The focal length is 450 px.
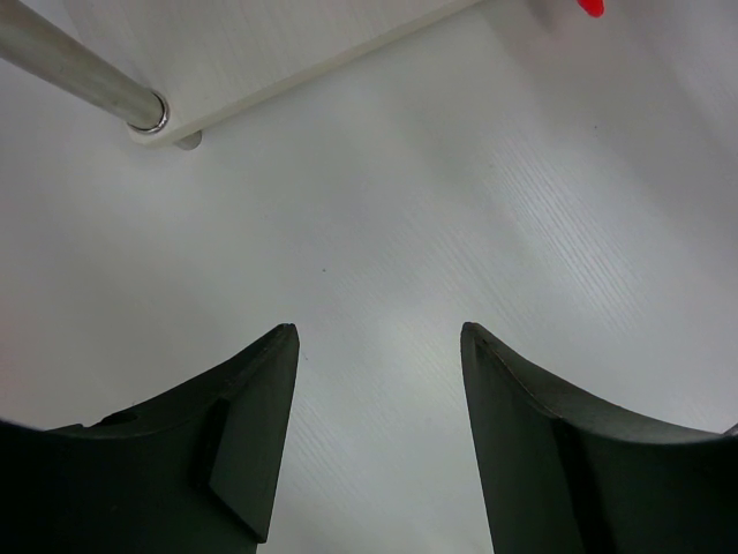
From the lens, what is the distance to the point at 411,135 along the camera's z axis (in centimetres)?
36.8

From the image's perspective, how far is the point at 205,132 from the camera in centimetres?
36.7

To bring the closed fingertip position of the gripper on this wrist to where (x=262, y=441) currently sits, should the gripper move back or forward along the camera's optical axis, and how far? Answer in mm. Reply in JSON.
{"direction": "back", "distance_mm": 42}

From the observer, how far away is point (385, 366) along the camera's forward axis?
381mm

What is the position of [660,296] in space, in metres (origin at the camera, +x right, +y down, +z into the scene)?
(0.241, 0.015, 0.378)

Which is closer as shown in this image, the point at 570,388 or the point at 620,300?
the point at 570,388

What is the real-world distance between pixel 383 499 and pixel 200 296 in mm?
235

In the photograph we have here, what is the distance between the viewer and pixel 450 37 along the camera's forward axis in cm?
36.2

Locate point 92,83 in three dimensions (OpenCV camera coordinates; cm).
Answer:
(-14.4, -9.9, 22.8)

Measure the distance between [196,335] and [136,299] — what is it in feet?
0.191

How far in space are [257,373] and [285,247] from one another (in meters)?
0.279

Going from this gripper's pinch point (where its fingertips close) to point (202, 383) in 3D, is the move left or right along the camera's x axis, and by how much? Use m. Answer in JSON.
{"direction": "left", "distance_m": 0.037}

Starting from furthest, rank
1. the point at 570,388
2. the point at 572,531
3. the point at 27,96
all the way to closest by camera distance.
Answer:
the point at 27,96
the point at 570,388
the point at 572,531

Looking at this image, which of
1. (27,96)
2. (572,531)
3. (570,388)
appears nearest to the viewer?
(572,531)

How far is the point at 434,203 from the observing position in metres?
0.372

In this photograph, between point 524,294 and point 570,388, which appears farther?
point 524,294

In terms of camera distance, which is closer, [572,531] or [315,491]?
[572,531]

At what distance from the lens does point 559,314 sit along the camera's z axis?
1.241ft

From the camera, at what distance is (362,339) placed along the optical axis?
379 millimetres

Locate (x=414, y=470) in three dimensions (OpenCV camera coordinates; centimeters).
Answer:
(3.4, 16.6, 38.7)

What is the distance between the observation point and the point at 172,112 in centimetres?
30.3

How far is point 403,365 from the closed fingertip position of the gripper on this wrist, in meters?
0.239

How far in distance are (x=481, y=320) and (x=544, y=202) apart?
0.363 feet

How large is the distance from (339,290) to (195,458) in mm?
306

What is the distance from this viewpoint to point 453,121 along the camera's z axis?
1.204ft

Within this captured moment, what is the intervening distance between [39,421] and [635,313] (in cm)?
51.7

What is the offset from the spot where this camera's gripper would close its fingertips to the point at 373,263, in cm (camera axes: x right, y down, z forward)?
(-0.2, -3.1, 22.6)
